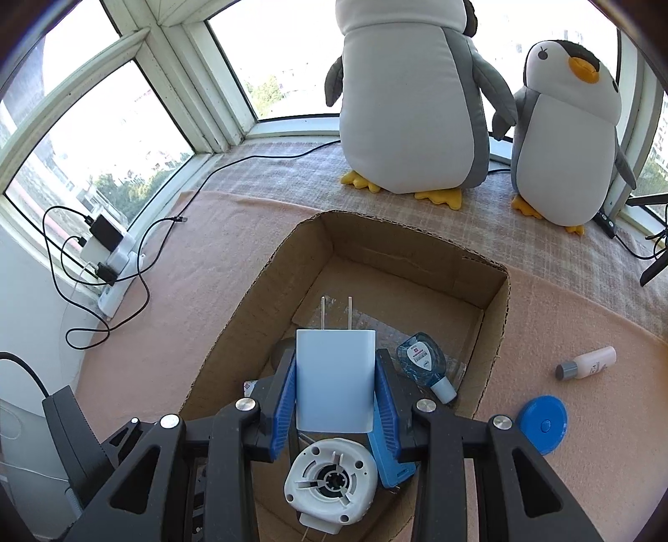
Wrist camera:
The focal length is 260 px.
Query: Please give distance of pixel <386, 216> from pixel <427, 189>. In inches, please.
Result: 2.3 inches
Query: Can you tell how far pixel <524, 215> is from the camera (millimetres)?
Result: 231 millimetres
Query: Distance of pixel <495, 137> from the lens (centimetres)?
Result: 19.7 centimetres
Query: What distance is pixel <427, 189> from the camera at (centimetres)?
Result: 25.9 centimetres
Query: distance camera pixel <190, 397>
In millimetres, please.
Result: 161 millimetres
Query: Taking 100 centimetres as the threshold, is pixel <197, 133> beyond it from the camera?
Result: no
